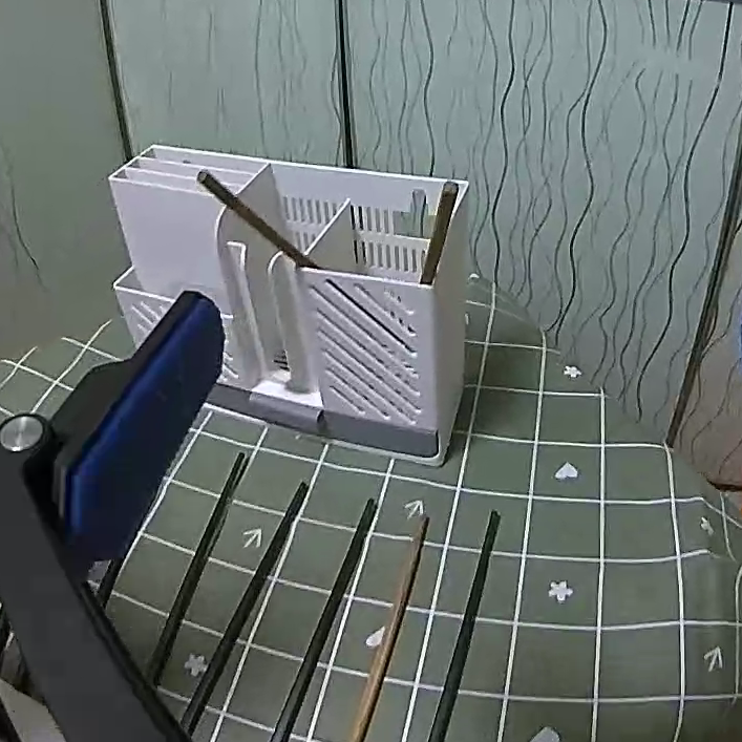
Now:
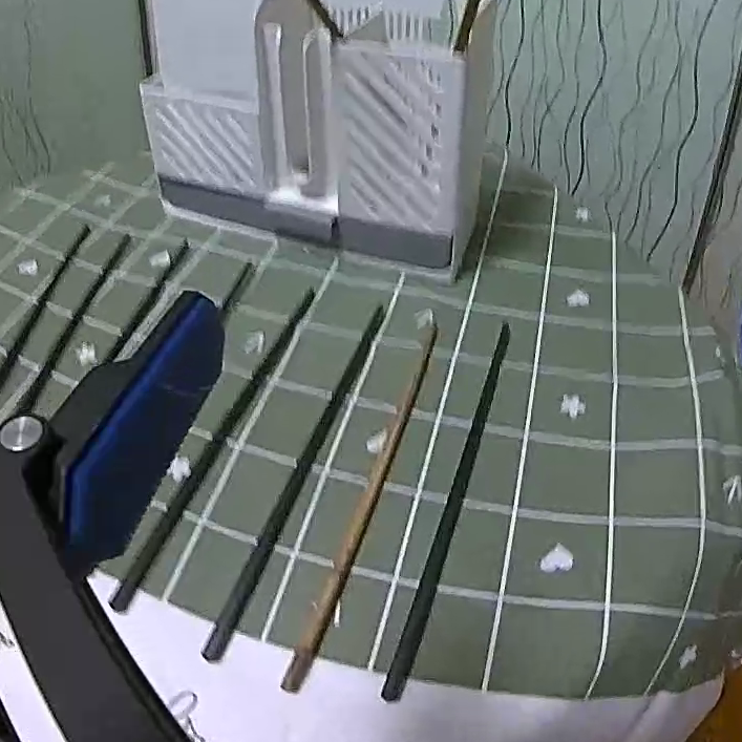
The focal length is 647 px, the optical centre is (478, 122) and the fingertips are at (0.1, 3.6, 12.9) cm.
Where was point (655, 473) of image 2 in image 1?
[638, 652]
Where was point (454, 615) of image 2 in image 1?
out of view
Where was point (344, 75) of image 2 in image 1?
[313, 295]
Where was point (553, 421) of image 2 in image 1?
[542, 608]
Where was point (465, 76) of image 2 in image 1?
[435, 297]
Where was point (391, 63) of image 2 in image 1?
[359, 288]
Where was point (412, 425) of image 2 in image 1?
[408, 619]
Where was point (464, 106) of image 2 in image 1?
[436, 322]
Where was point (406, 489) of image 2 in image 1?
[405, 681]
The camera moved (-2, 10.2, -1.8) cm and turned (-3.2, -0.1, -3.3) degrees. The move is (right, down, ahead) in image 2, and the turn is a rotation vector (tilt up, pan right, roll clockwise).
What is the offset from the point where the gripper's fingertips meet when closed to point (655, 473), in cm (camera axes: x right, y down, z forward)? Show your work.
Match in image 1: (638, 652)
Lens distortion: too large to triangulate
Depth by eye: about 29.6 cm
Right of the camera: about 9.3 cm
Down from the camera: about 18.6 cm
Offset = (right, down, depth) - fingertips = (9.3, 18.6, 29.6) - (0.1, 3.6, 12.9) = (9.2, 15.0, 16.7) cm
Between the fingers? no
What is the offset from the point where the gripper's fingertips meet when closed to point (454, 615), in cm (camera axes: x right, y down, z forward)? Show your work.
Match in image 1: out of view, so can't triangulate
Depth by eye: about 22.3 cm
Right of the camera: about -1.1 cm
Down from the camera: about 21.7 cm
Offset = (right, down, depth) - fingertips = (-1.1, 21.7, 22.3) - (0.1, 3.6, 12.9) = (-1.2, 18.1, 9.4) cm
Between the fingers? no
